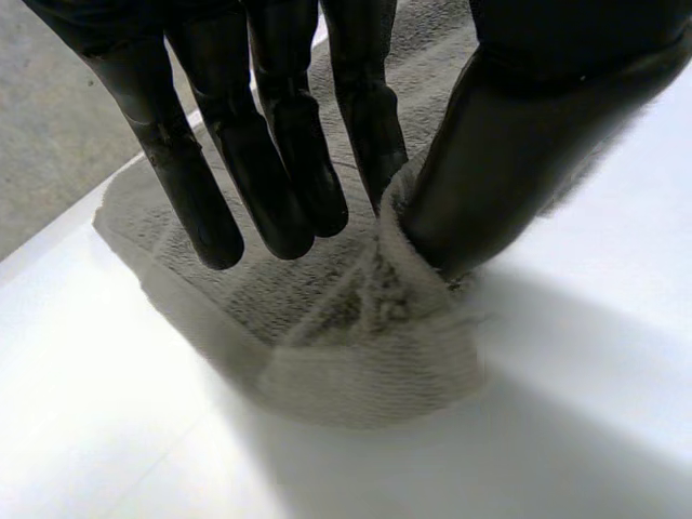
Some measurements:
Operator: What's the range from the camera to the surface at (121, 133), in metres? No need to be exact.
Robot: Roughly 0.58 m from the viewpoint.
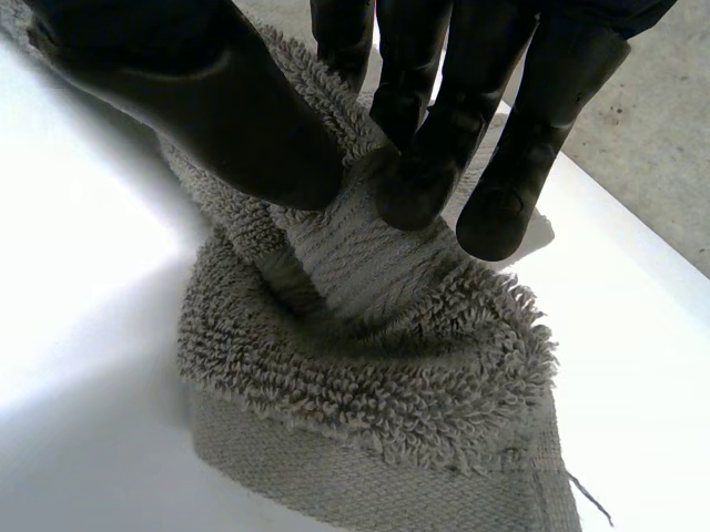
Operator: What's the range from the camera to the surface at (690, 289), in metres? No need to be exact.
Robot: Roughly 0.47 m from the viewpoint.
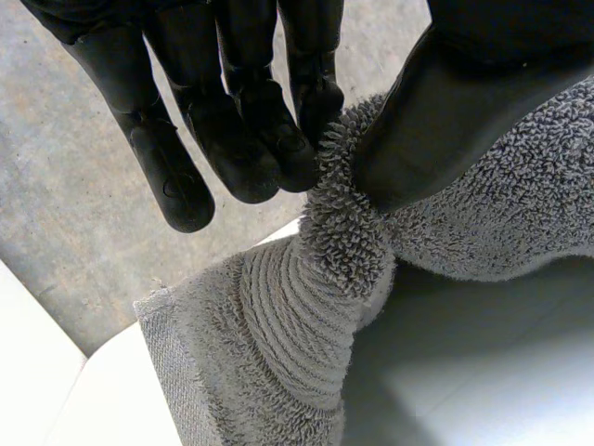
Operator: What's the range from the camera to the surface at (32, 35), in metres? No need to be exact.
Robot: Roughly 0.57 m from the viewpoint.
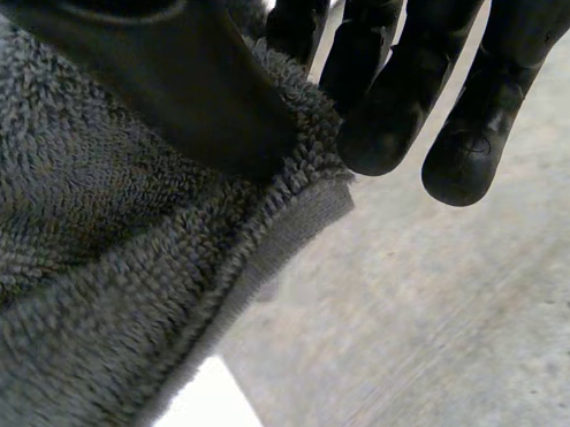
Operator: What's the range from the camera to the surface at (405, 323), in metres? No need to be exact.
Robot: Roughly 0.62 m from the viewpoint.
